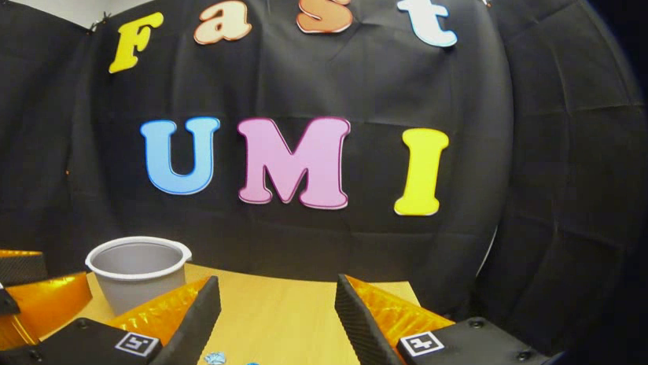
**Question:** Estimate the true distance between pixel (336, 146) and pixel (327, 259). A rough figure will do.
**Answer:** Approx. 18 inches.

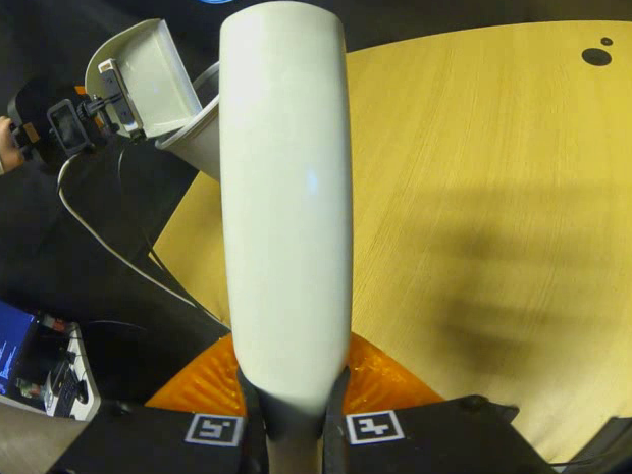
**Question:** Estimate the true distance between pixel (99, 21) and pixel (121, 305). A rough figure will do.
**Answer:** Approx. 52 inches.

